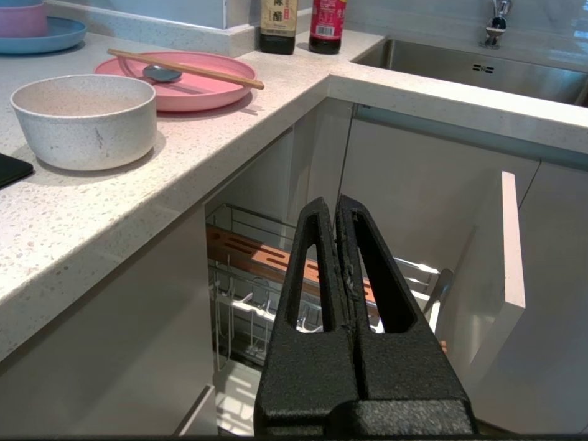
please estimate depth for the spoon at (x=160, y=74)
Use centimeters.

54.3

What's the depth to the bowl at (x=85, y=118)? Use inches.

12.2

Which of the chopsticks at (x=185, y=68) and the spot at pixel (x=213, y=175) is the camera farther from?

chopsticks at (x=185, y=68)

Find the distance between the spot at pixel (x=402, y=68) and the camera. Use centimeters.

104.1

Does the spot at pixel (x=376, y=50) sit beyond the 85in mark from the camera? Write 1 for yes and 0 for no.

0

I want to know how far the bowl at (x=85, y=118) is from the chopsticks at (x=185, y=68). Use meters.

0.231

